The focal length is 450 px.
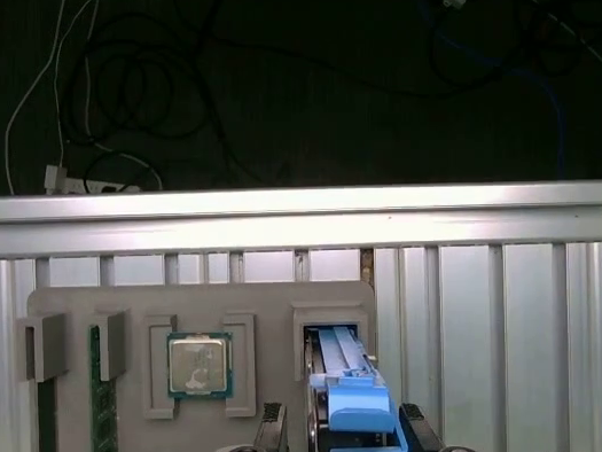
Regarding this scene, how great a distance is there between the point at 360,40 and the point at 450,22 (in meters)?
0.228

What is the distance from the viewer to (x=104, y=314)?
25.3 cm

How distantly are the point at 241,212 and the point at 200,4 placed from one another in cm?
104.2

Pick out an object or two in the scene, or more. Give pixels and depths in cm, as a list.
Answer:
- green memory stick (99, 414): 24.8 cm
- grey parts tray (273, 299): 27.0 cm
- ribbed aluminium table (526, 309): 27.3 cm
- processor chip (198, 364): 25.7 cm

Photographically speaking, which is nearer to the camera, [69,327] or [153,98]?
[69,327]

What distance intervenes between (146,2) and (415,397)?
3.907 feet

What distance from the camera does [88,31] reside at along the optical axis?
1.163 m

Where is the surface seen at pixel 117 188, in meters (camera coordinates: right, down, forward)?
(-0.448, -0.090, 1.129)

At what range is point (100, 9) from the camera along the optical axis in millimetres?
1164

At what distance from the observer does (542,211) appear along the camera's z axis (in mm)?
276

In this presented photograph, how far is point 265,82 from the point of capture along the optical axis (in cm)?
113.3

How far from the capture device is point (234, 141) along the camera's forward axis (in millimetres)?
1129

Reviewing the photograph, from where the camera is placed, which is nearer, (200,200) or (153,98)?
(200,200)

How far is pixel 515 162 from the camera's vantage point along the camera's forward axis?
1112 millimetres

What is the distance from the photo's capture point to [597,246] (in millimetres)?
273

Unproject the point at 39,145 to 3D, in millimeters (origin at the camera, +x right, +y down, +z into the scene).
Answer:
(-649, -200, 1154)

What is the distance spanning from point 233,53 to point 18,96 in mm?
549

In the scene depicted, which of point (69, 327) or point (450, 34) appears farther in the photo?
point (450, 34)
